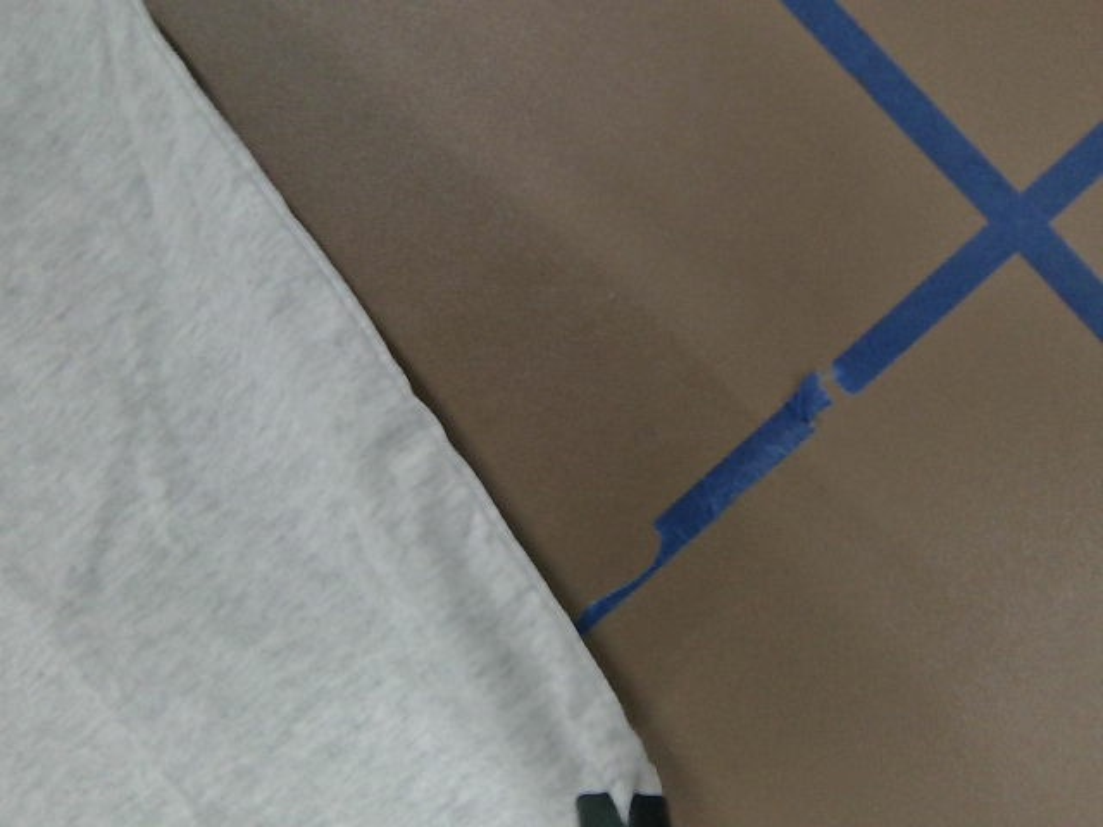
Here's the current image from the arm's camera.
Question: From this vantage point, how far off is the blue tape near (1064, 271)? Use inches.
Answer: 8

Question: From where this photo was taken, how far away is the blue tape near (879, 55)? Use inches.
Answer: 8

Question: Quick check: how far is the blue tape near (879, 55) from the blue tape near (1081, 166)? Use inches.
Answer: 2

